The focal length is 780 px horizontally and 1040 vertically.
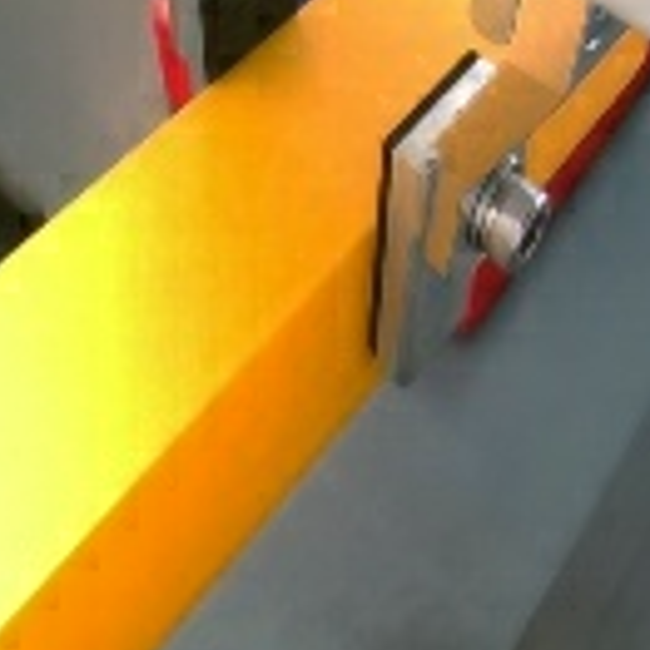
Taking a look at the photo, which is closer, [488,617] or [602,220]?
[488,617]

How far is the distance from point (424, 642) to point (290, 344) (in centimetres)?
22.9

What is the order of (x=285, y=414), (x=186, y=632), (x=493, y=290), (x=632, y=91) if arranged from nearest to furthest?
(x=285, y=414) → (x=186, y=632) → (x=493, y=290) → (x=632, y=91)

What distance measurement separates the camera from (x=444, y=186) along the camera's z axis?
0.121 m

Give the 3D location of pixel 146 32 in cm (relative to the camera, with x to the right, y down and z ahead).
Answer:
(-12.2, -14.9, 53.4)

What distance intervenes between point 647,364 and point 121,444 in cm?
34.3

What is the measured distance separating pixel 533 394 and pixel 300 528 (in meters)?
0.128

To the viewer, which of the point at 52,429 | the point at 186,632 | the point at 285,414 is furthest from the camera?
the point at 186,632

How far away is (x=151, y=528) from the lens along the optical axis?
116mm

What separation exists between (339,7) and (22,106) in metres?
0.394

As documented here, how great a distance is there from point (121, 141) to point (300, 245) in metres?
0.378

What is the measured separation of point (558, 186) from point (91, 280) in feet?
1.177

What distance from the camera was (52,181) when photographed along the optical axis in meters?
0.466

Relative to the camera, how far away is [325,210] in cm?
13.5

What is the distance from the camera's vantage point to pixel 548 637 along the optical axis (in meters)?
0.307

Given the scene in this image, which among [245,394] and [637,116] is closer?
[245,394]

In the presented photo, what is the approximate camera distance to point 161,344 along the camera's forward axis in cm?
12.0

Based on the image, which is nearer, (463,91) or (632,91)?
(463,91)

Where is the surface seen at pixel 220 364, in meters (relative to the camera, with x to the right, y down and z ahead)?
(-0.016, 0.005, 0.119)

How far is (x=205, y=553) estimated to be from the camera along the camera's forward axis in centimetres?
13.2

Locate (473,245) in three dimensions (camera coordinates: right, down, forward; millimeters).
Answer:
(24, -9, 127)

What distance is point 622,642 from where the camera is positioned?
0.917 ft

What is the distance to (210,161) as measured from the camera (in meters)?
0.141
